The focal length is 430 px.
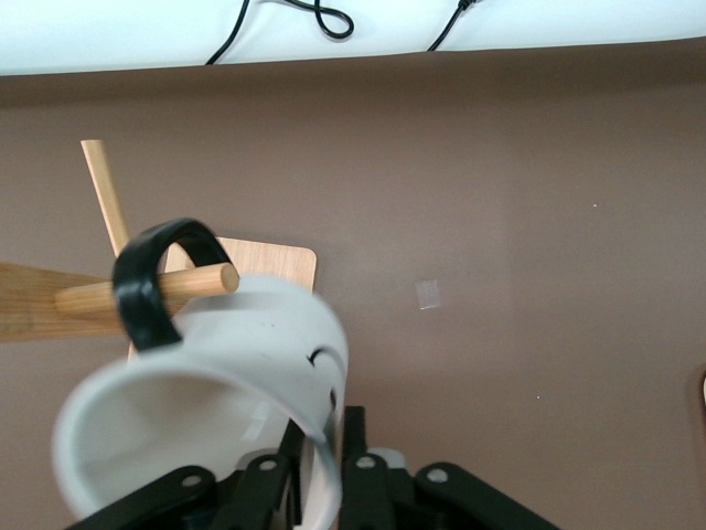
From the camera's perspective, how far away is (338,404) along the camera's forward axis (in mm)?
168

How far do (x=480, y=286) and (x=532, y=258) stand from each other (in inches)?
2.65

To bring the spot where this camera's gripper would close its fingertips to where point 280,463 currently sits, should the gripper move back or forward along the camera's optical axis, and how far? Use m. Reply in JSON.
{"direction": "back", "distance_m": 0.047}

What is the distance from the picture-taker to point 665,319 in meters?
0.472

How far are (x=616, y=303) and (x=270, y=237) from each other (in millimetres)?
392

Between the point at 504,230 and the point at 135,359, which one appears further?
the point at 504,230

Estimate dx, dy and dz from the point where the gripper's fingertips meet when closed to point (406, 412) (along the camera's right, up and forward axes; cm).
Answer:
(6.4, -9.0, 29.1)

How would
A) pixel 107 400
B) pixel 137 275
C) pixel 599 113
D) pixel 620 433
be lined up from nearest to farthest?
pixel 137 275 → pixel 107 400 → pixel 620 433 → pixel 599 113

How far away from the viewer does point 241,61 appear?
1.679 feet

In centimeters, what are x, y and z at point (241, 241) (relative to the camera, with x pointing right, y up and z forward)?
(-12.6, 3.1, 46.7)

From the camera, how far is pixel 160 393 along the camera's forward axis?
0.596 ft

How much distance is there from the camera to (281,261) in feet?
1.526

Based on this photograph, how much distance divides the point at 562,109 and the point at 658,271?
0.215 metres

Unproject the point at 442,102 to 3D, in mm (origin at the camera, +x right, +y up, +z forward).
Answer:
(101, 196, 499)

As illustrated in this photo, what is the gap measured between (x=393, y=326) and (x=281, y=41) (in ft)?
1.198

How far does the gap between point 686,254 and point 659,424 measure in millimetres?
192

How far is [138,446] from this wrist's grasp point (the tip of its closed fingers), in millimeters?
77

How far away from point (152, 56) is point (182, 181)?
16.5 centimetres

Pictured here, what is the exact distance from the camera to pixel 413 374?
46.1cm

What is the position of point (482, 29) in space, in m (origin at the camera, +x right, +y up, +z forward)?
(0.156, 0.297, 0.524)

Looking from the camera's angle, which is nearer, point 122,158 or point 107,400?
point 107,400

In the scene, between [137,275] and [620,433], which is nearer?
[137,275]

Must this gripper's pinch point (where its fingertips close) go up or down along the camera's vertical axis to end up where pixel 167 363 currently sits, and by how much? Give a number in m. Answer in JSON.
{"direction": "up", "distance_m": 0.032}

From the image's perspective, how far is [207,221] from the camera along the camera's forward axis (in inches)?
18.77

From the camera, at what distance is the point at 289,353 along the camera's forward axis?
0.545 feet

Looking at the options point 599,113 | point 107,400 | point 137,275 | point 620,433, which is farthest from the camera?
point 599,113

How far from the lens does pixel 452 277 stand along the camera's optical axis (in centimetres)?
47.4
